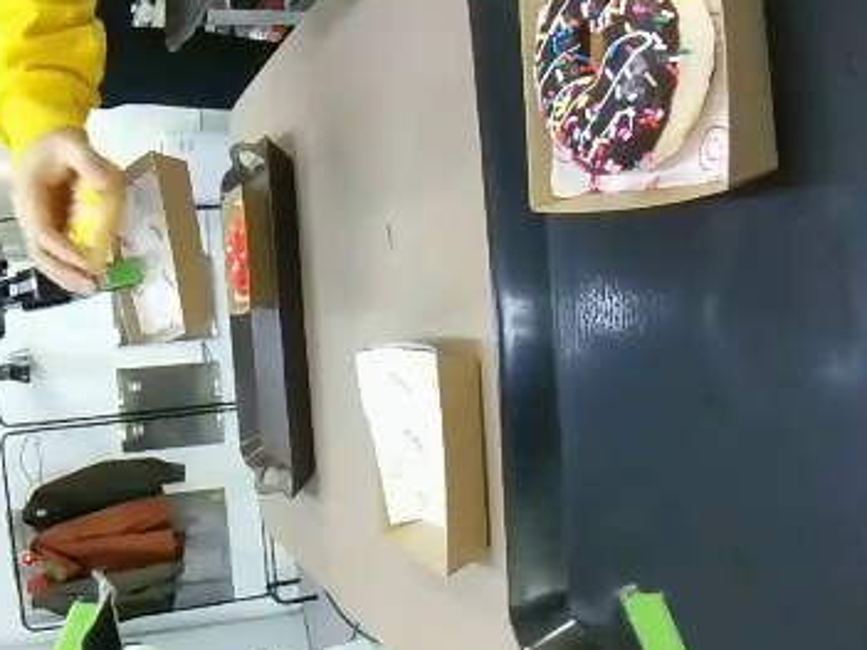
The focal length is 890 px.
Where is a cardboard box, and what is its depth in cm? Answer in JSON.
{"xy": [445, 371], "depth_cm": 54.3}
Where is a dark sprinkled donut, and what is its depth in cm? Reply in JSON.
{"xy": [608, 45], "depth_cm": 30.7}
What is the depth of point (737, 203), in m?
0.312
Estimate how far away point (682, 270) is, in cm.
34.8
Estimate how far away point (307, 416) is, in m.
0.934
